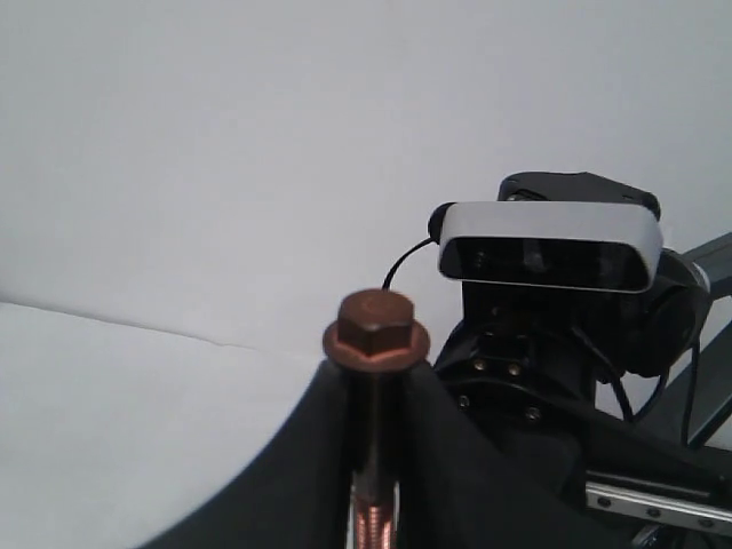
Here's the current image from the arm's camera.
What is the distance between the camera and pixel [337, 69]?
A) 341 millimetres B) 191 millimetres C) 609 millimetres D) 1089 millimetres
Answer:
C
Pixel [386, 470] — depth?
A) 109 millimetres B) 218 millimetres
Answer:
A
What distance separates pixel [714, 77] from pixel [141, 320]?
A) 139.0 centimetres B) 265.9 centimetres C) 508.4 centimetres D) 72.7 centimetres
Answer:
D
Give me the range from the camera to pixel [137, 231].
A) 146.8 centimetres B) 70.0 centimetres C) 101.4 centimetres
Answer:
B
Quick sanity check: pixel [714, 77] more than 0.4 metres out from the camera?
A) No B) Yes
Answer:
B
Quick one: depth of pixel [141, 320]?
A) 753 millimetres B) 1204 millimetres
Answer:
A
